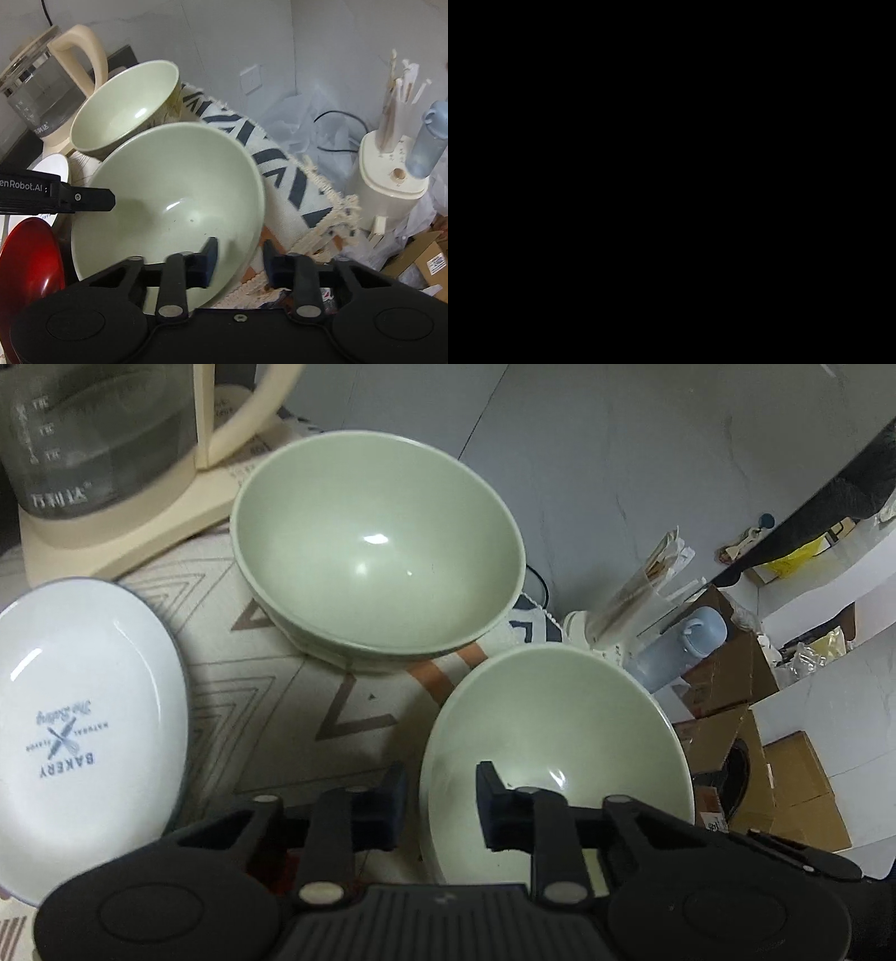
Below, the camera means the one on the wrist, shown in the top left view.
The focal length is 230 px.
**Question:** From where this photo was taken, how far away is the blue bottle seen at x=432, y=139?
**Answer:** 314 mm

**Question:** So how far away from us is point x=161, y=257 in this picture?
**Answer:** 183 mm

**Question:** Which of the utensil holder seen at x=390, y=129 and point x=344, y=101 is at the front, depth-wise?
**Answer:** the utensil holder seen at x=390, y=129

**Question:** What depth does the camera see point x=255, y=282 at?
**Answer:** 184 mm

